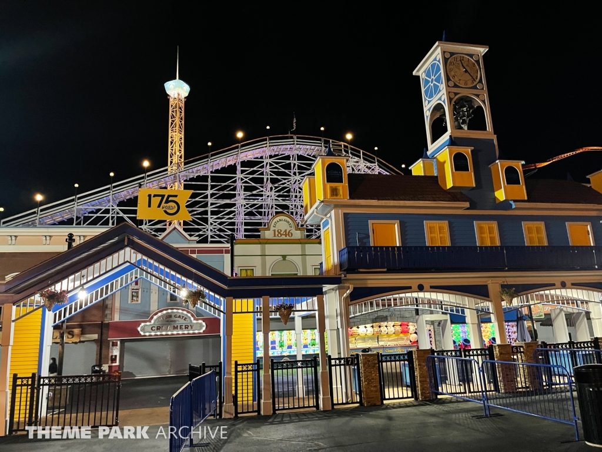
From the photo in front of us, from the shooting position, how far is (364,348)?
17.9 m

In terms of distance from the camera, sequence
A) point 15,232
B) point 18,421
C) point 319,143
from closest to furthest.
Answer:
point 18,421, point 15,232, point 319,143

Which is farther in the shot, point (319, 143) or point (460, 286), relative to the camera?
point (319, 143)

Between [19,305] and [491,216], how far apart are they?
1687 cm

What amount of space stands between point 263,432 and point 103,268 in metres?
7.35

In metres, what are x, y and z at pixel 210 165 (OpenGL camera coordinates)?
(-6.77, 4.49, -31.06)

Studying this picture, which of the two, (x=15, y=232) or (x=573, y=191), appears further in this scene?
(x=15, y=232)

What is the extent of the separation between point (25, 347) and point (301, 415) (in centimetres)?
818

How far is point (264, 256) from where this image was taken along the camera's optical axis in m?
23.9

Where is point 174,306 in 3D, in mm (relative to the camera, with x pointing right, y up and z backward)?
(-7534, -4772, -24781)

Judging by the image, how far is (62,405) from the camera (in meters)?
13.8

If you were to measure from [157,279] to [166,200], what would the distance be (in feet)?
44.0

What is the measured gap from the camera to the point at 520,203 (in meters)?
17.4

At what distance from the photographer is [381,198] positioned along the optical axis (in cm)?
1645

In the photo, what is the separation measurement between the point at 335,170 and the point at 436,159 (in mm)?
5128

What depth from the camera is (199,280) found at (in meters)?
11.9

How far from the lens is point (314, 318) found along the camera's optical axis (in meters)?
26.7

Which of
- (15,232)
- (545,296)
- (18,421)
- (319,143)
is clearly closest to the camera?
(18,421)

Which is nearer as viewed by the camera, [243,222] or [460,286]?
[460,286]

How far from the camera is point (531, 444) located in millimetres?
7383

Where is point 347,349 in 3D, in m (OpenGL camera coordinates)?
(1.56, -4.10, -13.87)

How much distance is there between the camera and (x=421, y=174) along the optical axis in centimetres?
2003

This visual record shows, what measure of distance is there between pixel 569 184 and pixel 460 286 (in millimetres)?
8812
